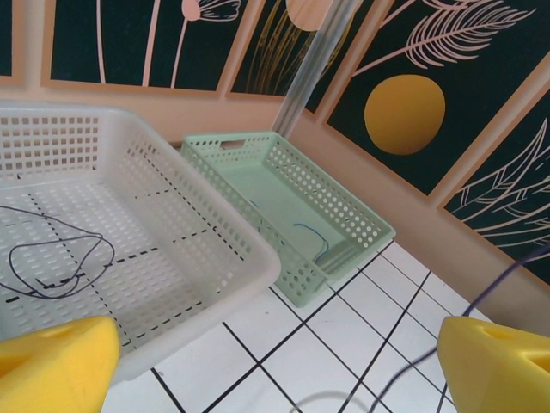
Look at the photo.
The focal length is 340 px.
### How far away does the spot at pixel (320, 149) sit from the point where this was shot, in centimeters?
90.4 cm.

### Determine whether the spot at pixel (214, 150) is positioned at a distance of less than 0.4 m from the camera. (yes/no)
No.

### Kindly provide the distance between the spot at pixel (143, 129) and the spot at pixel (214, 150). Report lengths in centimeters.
16.5 cm.

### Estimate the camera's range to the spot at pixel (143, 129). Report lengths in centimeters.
47.5 cm.

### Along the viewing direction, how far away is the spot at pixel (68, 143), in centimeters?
45.5 cm.

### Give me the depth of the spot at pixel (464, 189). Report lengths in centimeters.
72.0 cm.

